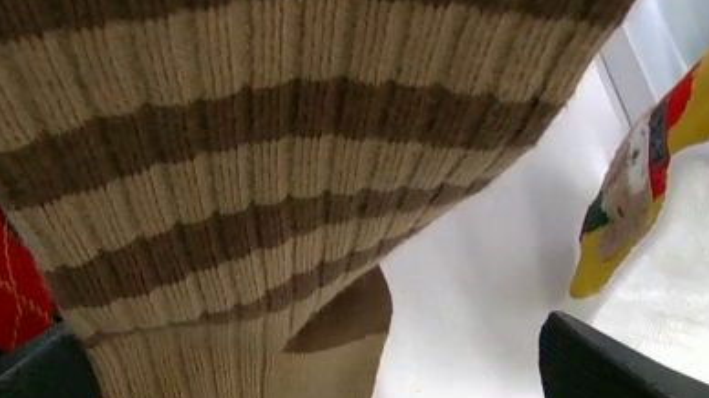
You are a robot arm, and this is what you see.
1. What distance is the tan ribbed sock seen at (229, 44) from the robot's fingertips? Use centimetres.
8.6
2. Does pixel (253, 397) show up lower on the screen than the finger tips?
yes
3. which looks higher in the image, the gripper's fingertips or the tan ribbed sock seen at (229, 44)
the tan ribbed sock seen at (229, 44)
